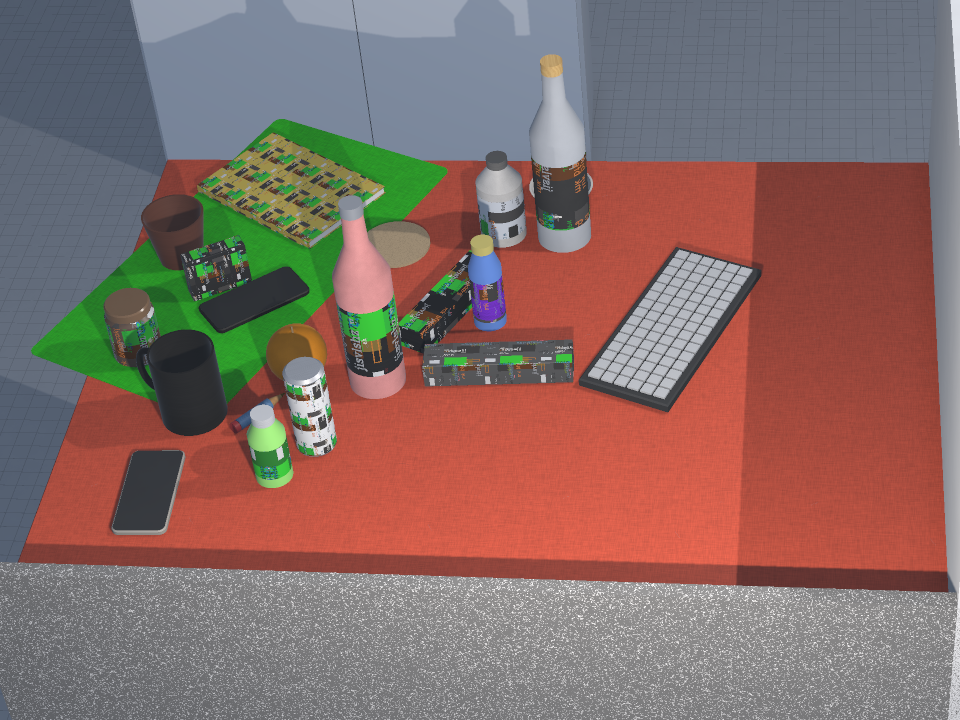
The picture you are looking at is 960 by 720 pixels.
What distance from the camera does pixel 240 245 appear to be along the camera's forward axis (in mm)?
3094

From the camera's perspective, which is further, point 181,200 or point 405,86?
point 405,86

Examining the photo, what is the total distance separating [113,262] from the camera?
430.6 cm

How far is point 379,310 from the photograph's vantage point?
9.320ft

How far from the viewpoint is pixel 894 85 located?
14.823ft

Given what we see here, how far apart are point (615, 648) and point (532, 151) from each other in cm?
79.3

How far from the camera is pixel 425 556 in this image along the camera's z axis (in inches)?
106.91

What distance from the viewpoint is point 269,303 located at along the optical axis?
3089mm

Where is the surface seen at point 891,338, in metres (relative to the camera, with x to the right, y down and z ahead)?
(0.547, -0.029, 2.937)

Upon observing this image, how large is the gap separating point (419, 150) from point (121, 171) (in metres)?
0.63

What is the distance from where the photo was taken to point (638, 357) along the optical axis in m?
2.93

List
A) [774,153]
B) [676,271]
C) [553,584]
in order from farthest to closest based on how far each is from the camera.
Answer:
[774,153] → [676,271] → [553,584]

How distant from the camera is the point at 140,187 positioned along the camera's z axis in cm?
448.1

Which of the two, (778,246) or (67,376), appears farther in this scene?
(67,376)

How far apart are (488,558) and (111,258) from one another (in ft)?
5.99

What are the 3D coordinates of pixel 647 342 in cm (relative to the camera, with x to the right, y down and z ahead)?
(22.4, -2.3, 294.8)

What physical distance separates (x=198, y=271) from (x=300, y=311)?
0.505ft
